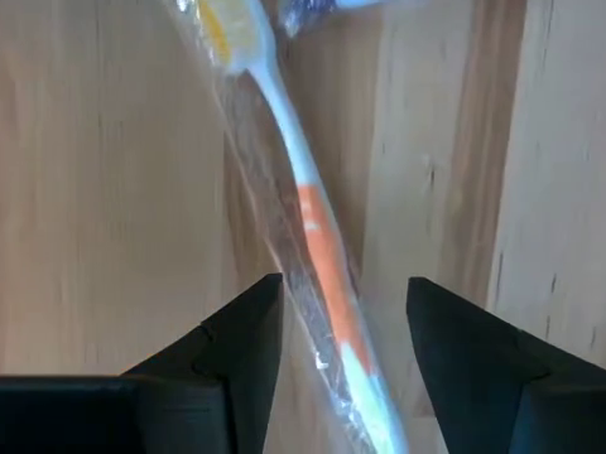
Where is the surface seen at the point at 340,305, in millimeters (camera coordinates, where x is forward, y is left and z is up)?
(134, -12, -26)

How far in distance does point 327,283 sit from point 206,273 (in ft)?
0.127

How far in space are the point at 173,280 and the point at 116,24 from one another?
7.6cm

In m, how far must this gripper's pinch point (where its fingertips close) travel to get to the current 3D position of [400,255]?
0.034

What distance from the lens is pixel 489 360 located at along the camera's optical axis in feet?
0.215

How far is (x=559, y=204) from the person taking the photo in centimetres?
13.6

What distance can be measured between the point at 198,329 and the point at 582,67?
0.142m

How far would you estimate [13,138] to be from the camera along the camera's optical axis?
11.7 centimetres

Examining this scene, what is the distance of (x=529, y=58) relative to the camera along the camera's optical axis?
128 millimetres

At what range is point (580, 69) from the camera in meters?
0.130

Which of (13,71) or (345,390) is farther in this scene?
(345,390)

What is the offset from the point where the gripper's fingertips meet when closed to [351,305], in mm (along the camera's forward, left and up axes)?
(26, -4, -6)

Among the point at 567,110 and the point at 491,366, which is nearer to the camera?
the point at 491,366

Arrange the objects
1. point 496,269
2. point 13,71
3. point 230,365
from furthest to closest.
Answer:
1. point 496,269
2. point 13,71
3. point 230,365

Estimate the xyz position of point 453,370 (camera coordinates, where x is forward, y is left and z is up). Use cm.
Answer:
(7.8, -2.9, -2.8)

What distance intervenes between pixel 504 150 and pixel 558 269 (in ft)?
0.155

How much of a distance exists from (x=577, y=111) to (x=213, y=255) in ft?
0.417

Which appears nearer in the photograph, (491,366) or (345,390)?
(491,366)

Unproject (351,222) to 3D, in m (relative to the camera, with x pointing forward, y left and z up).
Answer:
(0.131, -0.016, 0.001)

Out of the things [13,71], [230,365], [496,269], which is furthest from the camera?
[496,269]

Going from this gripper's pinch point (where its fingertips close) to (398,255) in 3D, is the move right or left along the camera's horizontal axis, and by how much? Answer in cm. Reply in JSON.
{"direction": "right", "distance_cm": 1.9}

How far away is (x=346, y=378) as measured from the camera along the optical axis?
0.454 feet

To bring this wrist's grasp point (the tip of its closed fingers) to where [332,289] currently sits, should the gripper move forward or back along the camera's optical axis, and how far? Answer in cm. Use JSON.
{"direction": "forward", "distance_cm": 2.4}

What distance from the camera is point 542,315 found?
14.2 centimetres

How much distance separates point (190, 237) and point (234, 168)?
1.00 inches

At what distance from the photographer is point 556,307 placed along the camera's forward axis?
142 millimetres

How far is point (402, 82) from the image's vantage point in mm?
125
